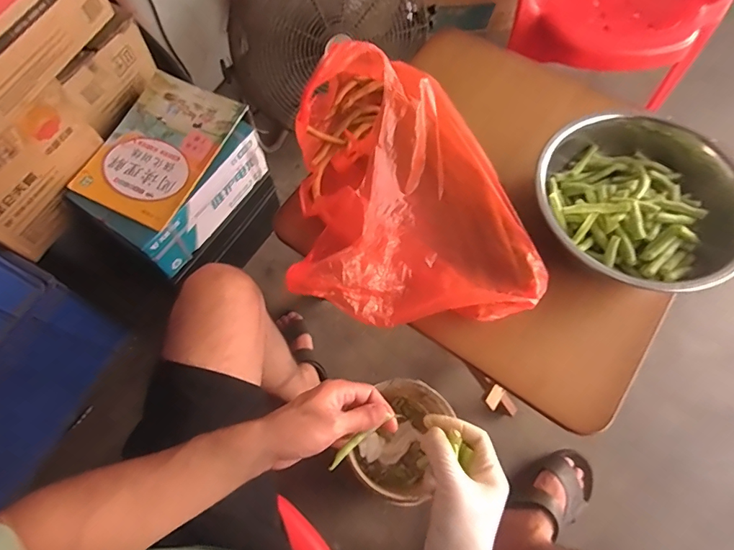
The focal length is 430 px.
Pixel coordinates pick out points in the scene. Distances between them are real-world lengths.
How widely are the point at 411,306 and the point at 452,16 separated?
119.7 cm

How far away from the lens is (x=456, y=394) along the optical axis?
0.981 metres

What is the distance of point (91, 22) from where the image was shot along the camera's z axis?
641 mm

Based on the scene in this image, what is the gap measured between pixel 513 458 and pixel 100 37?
3.735 feet

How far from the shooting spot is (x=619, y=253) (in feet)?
1.808

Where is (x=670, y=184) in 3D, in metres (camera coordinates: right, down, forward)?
(0.372, -0.112, 0.572)

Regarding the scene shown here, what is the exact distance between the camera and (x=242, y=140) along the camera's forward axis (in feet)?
2.621

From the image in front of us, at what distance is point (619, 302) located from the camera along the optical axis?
0.562 meters

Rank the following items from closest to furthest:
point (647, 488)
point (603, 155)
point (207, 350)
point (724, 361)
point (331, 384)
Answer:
point (331, 384) < point (207, 350) < point (603, 155) < point (647, 488) < point (724, 361)

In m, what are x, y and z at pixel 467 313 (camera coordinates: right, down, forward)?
(0.110, 0.043, 0.490)

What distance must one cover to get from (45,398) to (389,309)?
0.671 metres

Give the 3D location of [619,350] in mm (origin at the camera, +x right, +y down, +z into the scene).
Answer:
(294, 89, 537)

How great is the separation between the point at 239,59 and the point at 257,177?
32.4cm

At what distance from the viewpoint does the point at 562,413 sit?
0.511m

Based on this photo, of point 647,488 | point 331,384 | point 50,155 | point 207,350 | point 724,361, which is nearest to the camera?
point 331,384

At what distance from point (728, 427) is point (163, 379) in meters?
1.077

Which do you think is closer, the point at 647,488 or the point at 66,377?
the point at 66,377

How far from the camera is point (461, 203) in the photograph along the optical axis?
53.9 centimetres

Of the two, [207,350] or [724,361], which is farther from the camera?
[724,361]

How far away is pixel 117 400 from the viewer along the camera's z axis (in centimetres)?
96.6

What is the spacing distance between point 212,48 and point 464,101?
82.7cm

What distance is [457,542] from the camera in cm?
35.7

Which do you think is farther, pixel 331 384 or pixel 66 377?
pixel 66 377
